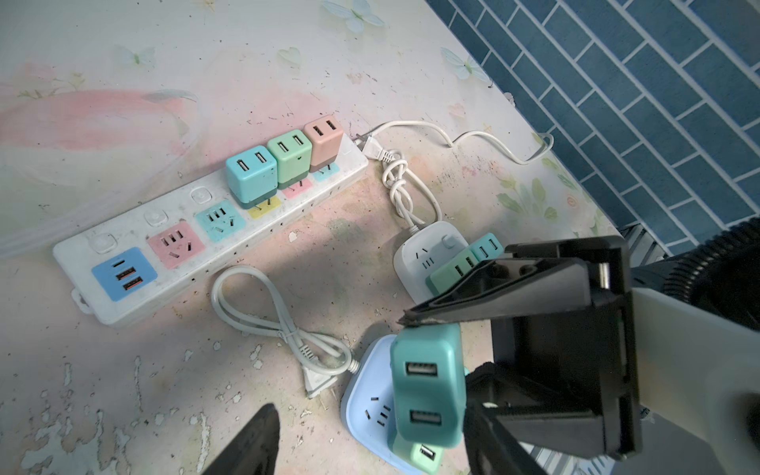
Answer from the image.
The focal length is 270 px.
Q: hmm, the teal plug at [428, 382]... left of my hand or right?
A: right
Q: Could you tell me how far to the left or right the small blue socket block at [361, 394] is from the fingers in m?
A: It comes to 0.009 metres to the left.
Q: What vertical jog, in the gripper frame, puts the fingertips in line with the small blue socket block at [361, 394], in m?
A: Shift 0.131 metres down.
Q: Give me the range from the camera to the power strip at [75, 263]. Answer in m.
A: The depth is 0.214 metres.
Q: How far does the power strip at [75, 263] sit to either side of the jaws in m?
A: Around 0.238 metres to the left.
